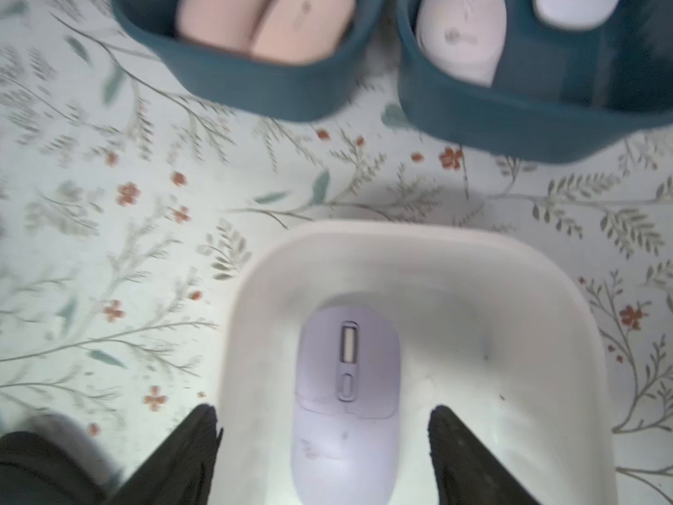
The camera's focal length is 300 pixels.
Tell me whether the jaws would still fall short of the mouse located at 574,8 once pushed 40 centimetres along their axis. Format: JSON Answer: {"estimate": false}
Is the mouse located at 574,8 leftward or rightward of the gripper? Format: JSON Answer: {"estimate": "right"}
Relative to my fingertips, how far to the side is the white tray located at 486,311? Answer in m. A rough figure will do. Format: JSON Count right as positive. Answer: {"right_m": 0.10}
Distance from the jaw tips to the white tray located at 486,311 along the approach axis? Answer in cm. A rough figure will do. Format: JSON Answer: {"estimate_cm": 10}
